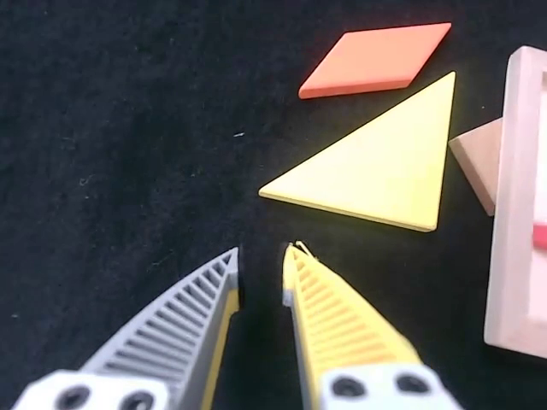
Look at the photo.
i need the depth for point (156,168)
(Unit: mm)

About 148 mm.

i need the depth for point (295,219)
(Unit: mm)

About 147 mm.

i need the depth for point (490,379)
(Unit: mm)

About 138 mm.

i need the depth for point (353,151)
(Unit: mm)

About 148 mm.

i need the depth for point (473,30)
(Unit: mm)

About 172 mm.

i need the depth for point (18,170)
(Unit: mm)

About 145 mm.

